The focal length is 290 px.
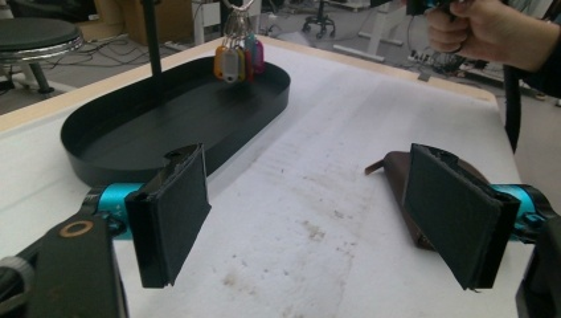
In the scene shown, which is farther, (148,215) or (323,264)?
(323,264)

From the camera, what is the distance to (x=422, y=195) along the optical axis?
3.70 inches

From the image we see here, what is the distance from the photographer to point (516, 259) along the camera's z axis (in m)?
0.228

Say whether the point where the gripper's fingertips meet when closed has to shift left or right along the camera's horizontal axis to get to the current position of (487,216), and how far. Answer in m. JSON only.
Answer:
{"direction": "right", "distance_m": 0.039}

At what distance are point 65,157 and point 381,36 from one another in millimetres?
2991

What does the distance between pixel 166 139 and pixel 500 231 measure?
0.301 metres

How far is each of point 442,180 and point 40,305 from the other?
0.095 meters

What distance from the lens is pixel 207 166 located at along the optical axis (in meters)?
0.261

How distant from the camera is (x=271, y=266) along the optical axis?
20.3 cm

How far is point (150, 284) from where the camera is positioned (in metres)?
0.071

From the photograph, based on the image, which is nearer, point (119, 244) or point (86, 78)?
point (119, 244)

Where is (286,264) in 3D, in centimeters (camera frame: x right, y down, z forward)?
(0.4, 7.5, 20.6)

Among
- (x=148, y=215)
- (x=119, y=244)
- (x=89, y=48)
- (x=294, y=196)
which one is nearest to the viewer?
(x=148, y=215)

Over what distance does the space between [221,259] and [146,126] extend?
0.644 feet

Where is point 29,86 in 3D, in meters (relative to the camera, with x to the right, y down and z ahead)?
(-1.404, -0.403, 1.593)

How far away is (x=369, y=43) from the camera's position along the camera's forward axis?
291.6 centimetres

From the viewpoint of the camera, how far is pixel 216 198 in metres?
0.250

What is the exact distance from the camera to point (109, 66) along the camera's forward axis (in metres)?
1.918

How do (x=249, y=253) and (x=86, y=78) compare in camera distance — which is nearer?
(x=249, y=253)

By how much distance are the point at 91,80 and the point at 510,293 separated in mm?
2094

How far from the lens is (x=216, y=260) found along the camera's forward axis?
203 mm

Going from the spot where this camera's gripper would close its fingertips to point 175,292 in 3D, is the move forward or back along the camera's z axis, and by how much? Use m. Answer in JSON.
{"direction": "forward", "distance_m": 0.069}

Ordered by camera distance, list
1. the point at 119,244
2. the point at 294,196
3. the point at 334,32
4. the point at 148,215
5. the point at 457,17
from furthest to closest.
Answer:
1. the point at 334,32
2. the point at 457,17
3. the point at 294,196
4. the point at 119,244
5. the point at 148,215

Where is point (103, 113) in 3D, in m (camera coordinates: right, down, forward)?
(-0.194, -0.050, 0.313)

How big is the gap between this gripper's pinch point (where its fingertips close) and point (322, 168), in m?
0.185

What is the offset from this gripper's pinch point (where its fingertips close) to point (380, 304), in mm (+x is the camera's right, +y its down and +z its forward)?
(56, 89, 76)

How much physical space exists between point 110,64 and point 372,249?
7.339ft
